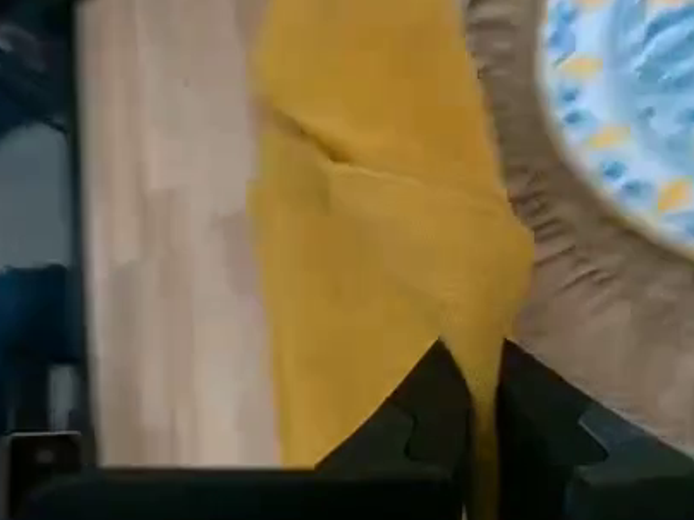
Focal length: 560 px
Estimate the camera's range to the spot at pixel (533, 225). (in inches) Number only. 9.3
Estimate the camera's range to the spot at pixel (42, 364). (in inches) Number only. 13.7
Estimate the camera's range to the spot at pixel (562, 122). (in inches) Number only. 8.7
Estimate the camera's range to the spot at pixel (670, 357). (in inches) Number only. 7.7
Estimate the camera's range to the spot at pixel (182, 148). (in inches) Number only. 14.4
Estimate the camera's range to the spot at pixel (67, 285). (in inches) Number only. 15.3
For the log: distance between the spot at pixel (67, 285) and the spot at pixel (562, 122)? (in inches) Number only. 12.9
Along the viewing direction, how far away is the spot at pixel (256, 232)? (in inches) Number only. 12.5
